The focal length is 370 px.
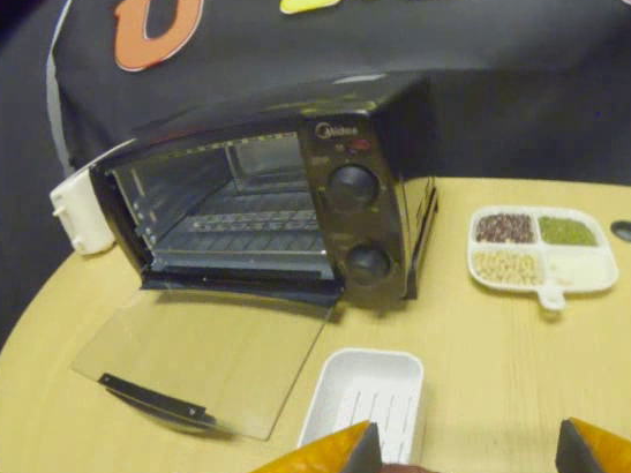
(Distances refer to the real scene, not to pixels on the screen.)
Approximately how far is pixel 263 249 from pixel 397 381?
0.741 feet

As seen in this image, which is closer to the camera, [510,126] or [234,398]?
[234,398]

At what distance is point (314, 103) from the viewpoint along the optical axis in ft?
0.92

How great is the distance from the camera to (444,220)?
459 millimetres

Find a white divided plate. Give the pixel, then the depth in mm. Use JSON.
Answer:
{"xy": [586, 268], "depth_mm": 289}

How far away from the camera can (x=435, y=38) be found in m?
0.52

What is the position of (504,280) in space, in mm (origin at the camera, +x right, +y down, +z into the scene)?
(174, 46, 310)

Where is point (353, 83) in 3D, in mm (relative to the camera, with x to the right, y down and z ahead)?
(24, -183, 362)

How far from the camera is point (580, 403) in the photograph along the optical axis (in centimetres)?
18.8

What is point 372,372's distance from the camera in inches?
9.88

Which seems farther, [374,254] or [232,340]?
[232,340]

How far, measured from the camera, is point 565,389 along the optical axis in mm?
203

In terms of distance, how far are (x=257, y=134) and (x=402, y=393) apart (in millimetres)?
247

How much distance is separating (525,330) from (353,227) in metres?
0.18

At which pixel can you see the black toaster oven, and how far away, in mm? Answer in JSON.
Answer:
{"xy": [279, 209], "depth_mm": 479}

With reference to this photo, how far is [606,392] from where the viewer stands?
185mm

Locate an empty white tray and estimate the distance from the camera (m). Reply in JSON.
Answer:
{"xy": [365, 399], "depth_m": 0.247}

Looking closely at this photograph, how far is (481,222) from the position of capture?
1.362 ft

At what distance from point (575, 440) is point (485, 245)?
30.3cm
